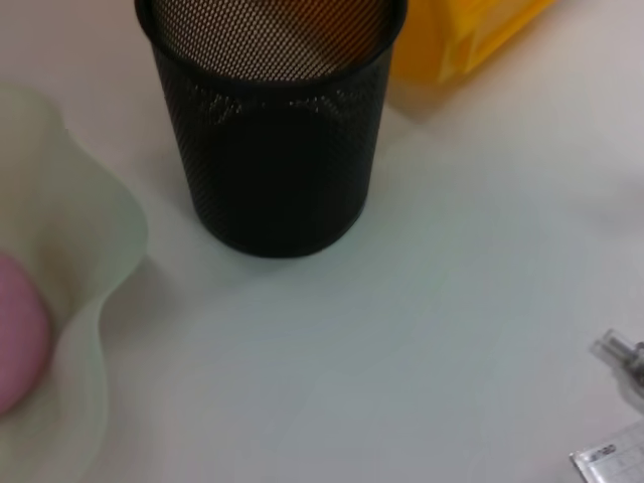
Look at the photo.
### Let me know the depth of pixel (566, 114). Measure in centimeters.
30.5

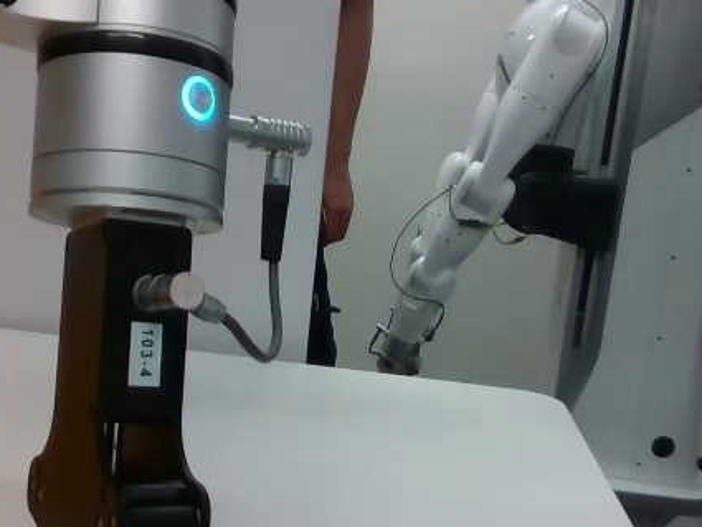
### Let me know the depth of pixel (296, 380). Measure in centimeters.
72.1

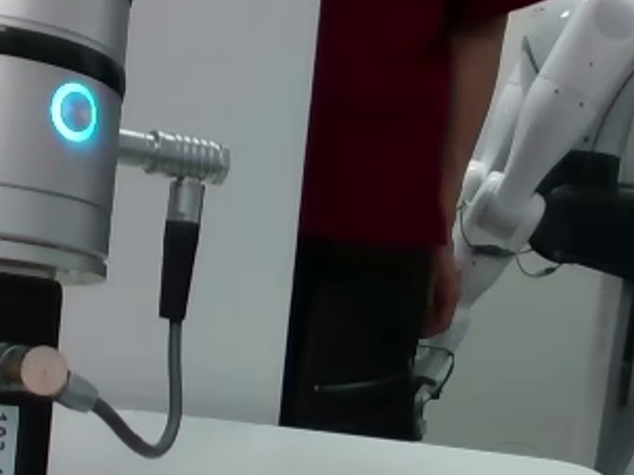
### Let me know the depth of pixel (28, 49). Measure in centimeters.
25.8

